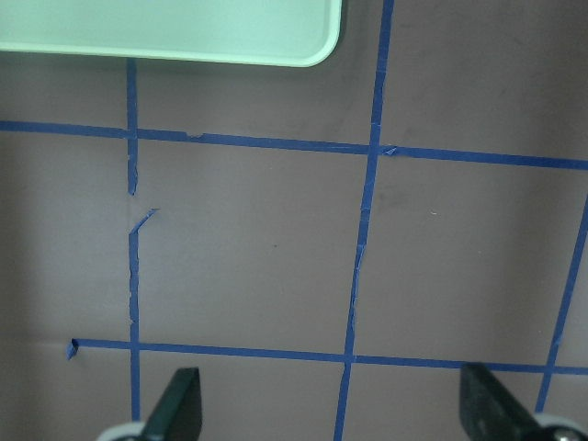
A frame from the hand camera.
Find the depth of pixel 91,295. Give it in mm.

Somewhere near 468 millimetres.

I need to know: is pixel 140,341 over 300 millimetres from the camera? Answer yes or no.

yes

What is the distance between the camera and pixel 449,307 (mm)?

Looks like 475 millimetres.

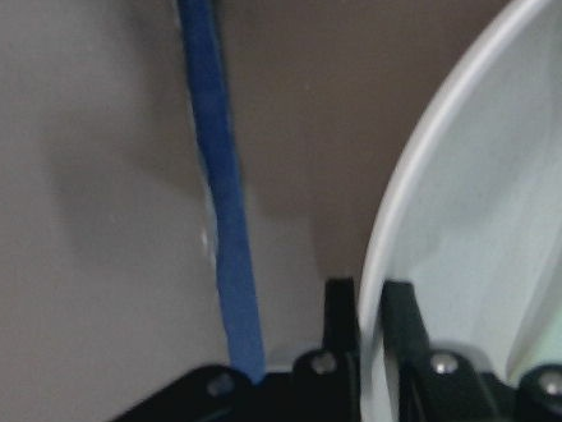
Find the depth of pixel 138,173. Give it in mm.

Somewhere near 142 millimetres.

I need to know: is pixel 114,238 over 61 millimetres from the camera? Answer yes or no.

yes

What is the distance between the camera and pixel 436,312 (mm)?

Looks like 170 millimetres.

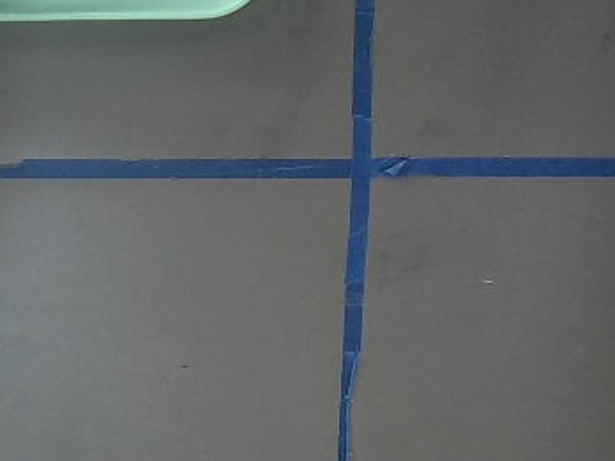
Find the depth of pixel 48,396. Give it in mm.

Somewhere near 436 millimetres.

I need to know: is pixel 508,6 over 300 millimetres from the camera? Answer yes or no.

yes

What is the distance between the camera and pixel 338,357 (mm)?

Looks like 450 millimetres.

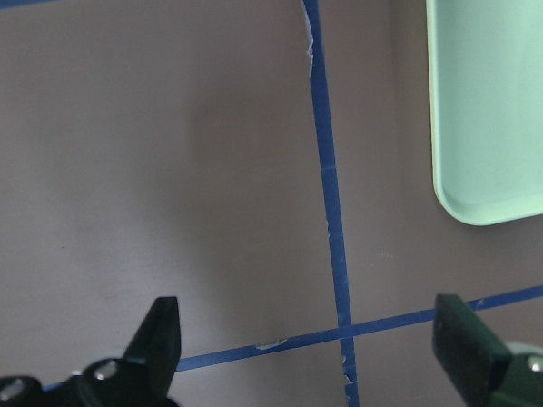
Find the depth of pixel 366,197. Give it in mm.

Somewhere near 270 millimetres.

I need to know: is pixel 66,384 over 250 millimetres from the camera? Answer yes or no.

no

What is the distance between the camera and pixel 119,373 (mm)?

Looks like 98 millimetres.

